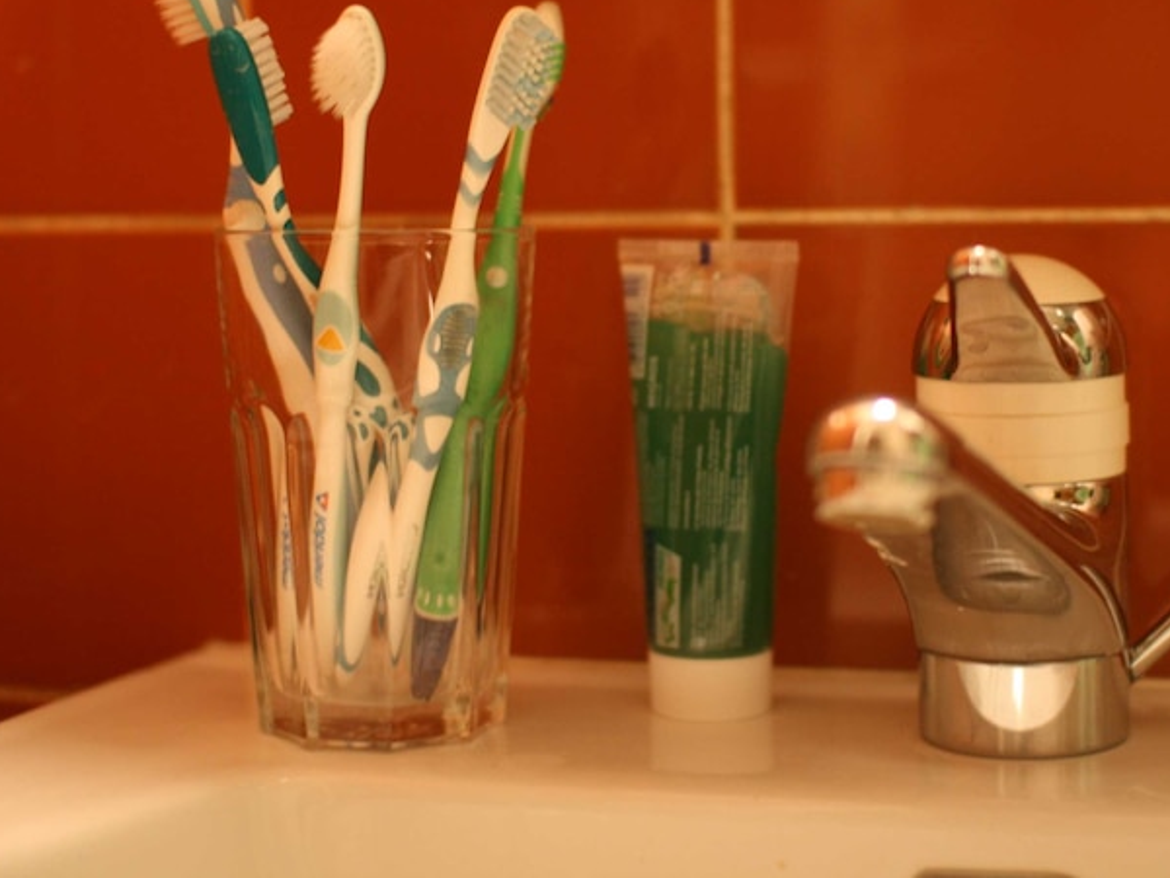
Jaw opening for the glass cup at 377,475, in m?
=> approx. 0.069 meters
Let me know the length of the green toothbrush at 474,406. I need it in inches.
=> approx. 6.8 inches
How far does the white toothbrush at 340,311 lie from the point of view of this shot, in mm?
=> approx. 666 millimeters
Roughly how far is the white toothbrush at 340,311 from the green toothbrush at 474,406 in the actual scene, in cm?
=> approx. 4.2 centimeters
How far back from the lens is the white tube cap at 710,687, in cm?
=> approx. 70.0 centimeters
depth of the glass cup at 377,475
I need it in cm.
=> approx. 67.0 centimeters
